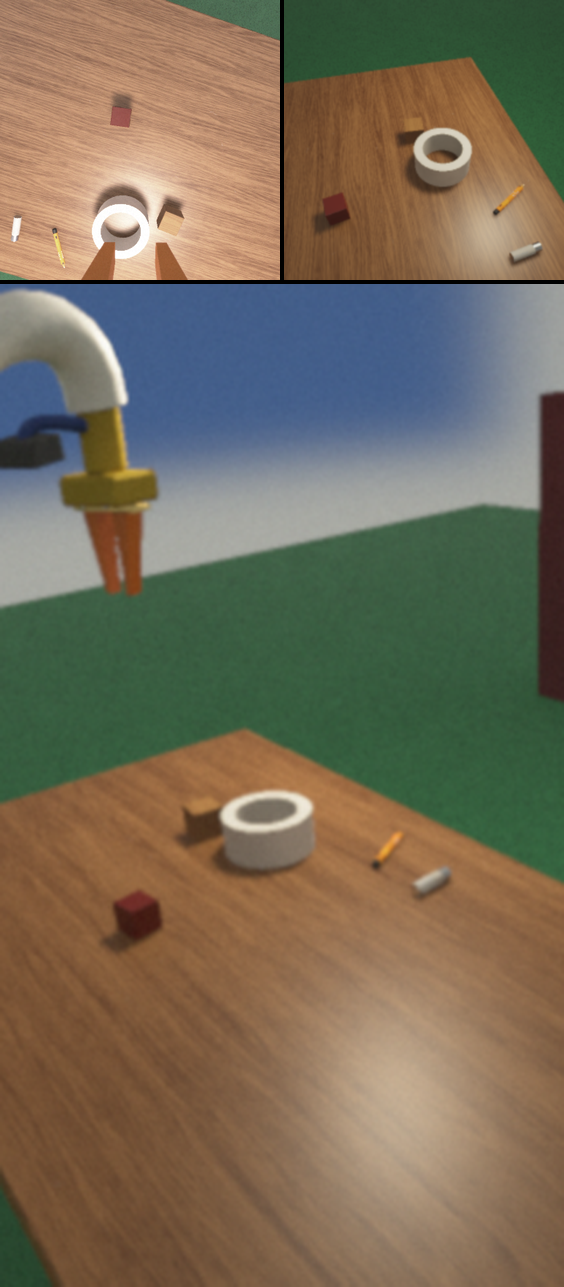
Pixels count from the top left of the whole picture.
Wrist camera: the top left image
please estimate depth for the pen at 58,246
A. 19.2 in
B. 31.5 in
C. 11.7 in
A
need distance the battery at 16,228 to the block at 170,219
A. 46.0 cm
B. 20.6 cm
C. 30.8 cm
C
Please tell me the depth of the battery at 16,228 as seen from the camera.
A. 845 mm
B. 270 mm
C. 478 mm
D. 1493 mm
C
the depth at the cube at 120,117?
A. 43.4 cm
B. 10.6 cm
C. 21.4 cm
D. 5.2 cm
A
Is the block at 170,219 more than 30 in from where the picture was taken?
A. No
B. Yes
A
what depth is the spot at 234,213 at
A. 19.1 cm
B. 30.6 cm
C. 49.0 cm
C
